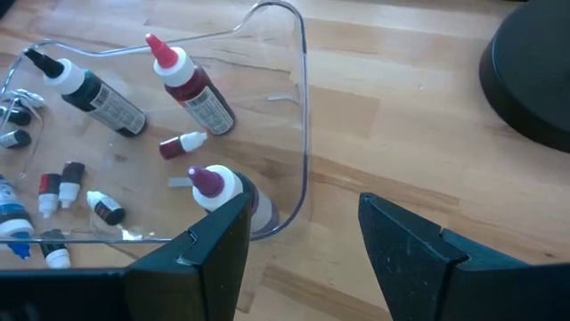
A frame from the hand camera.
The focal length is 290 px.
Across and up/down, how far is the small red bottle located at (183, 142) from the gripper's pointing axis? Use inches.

Left 4.5in, down 1.3in

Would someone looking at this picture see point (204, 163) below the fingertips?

No

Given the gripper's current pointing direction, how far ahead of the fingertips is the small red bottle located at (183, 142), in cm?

18.9cm

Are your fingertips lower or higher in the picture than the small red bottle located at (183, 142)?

Lower

